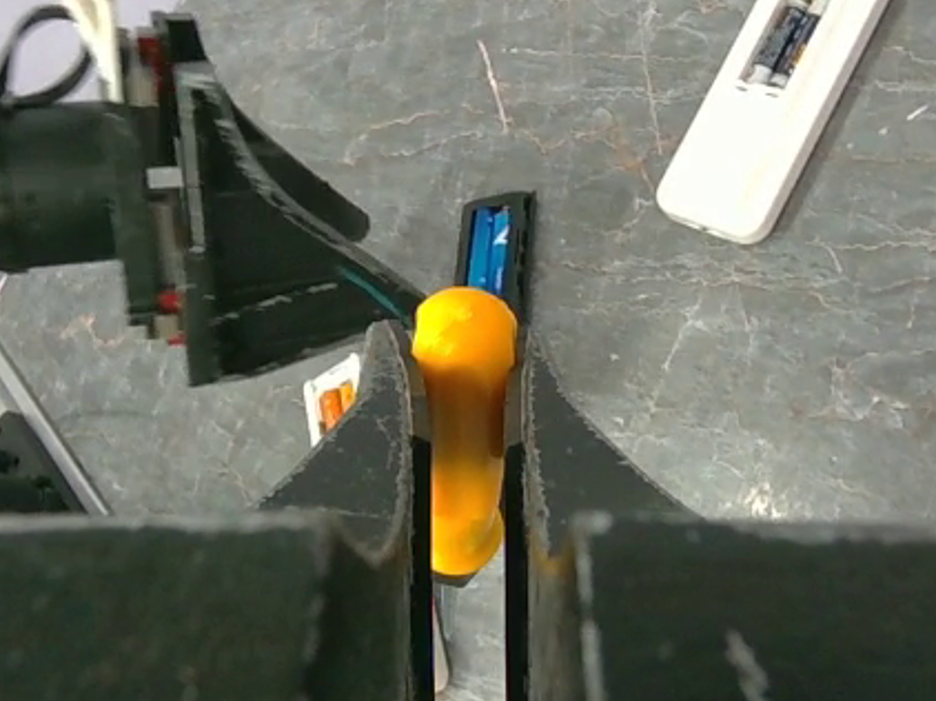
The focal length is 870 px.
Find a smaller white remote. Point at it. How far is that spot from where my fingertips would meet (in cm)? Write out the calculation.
Where the fingertips would meet: at (471, 349), depth ≈ 14.9 cm
Smaller white remote: at (737, 165), depth ≈ 33.3 cm
Ahead = object depth - fingertip depth = 33.3 - 14.9 = 18.4 cm
Right of the fingertips ≈ 10.0 cm
Down from the fingertips ≈ -4.8 cm
Distance = sqrt(ahead^2 + right^2 + down^2) = sqrt(18.4^2 + 10.0^2 + (-4.8)^2) = 21.5 cm
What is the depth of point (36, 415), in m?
0.569
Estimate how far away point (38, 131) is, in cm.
27.7
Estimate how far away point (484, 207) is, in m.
0.410
